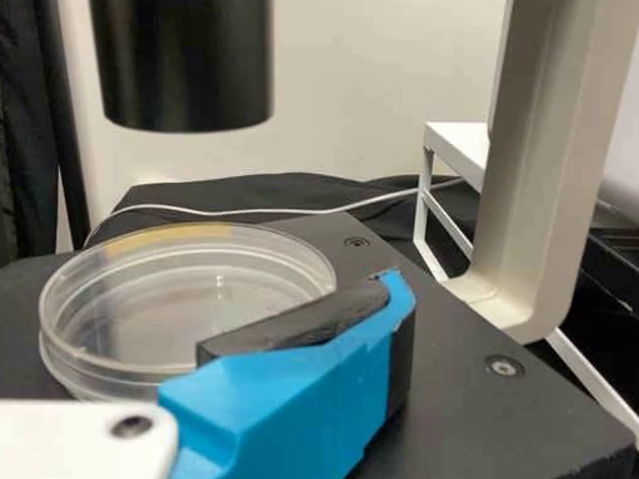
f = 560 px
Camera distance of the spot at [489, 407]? About 15.8 cm.
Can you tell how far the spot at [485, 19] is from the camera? Maybe 78.4 cm.
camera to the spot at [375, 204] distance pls The depth is 69.0 cm.
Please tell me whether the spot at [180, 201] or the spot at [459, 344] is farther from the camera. My answer is the spot at [180, 201].
